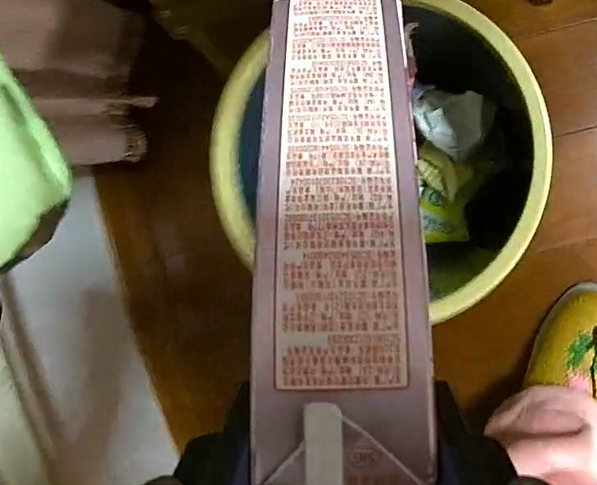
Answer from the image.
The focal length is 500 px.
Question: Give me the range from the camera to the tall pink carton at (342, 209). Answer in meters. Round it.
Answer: 0.11 meters

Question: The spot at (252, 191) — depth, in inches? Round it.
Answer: 16 inches

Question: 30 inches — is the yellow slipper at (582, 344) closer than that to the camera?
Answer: yes

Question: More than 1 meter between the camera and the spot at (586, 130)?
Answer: no

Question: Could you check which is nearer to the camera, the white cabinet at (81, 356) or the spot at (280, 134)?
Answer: the spot at (280, 134)

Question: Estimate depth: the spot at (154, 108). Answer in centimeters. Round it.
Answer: 68 centimeters

